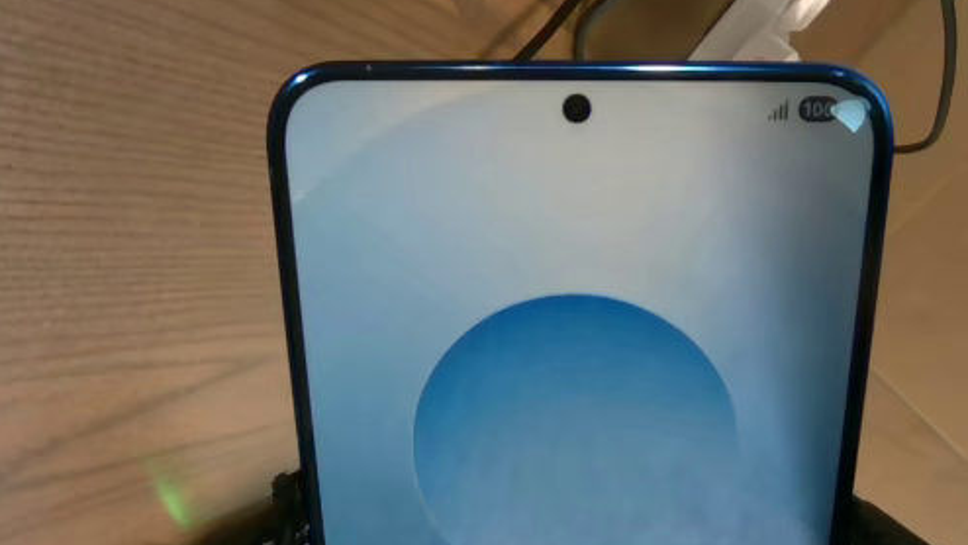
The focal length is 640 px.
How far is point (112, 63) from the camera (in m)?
0.15
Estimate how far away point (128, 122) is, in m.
0.16
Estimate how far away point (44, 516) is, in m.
0.27
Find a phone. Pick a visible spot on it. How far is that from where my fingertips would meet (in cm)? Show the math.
Where the fingertips would meet: pixel (574, 534), depth ≈ 9.5 cm
Phone: pixel (579, 236), depth ≈ 7.8 cm
Ahead = object depth − fingertip depth = 7.8 − 9.5 = -1.7 cm
Right of the fingertips ≈ 0.1 cm
Down from the fingertips ≈ -4.3 cm
Total distance = √(ahead² + right² + down²) = √((-1.7)² + 0.1² + (-4.3)²) = 4.6 cm
